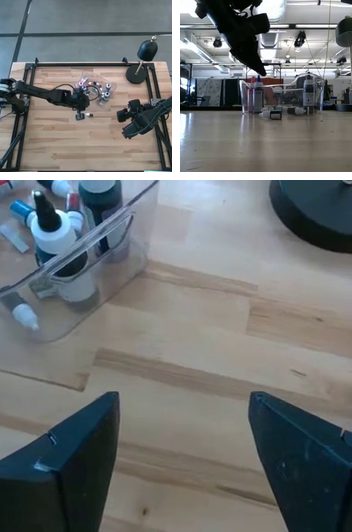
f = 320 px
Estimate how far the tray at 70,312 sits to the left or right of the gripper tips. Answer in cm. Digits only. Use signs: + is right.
-9.7
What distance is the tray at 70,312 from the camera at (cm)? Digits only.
29.8
